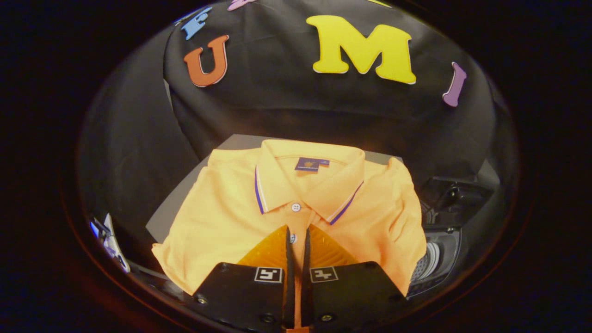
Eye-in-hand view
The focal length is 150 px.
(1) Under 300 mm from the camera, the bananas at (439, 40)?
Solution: This photo doesn't show any bananas.
